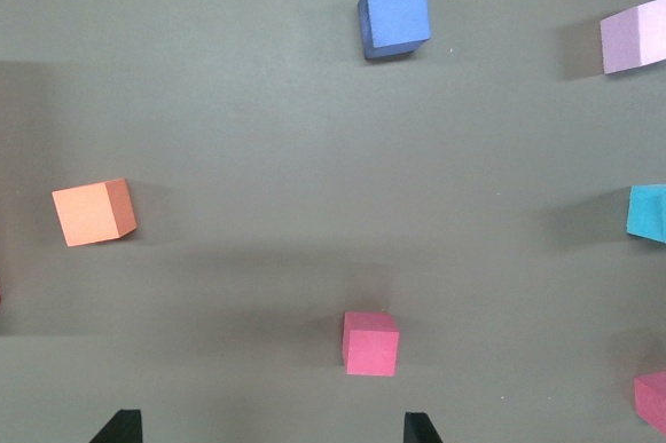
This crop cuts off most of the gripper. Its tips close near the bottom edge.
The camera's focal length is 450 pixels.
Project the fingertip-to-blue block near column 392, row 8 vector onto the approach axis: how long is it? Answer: 11.9 in
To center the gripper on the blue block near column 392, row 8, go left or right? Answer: Right
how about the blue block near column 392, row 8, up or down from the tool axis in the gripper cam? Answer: Up
